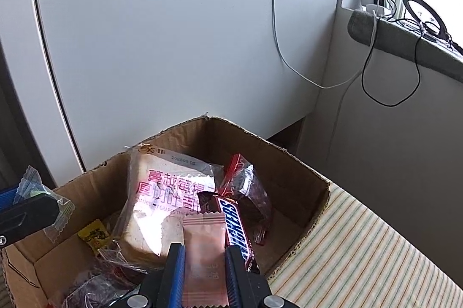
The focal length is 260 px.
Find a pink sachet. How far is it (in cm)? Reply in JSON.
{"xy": [205, 229], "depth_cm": 12.7}
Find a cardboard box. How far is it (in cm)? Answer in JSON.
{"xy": [39, 267], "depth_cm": 20.9}
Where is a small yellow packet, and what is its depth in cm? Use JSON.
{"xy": [95, 235], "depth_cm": 22.6}
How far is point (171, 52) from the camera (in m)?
0.29
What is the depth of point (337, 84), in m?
0.56
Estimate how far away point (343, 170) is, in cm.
65.5
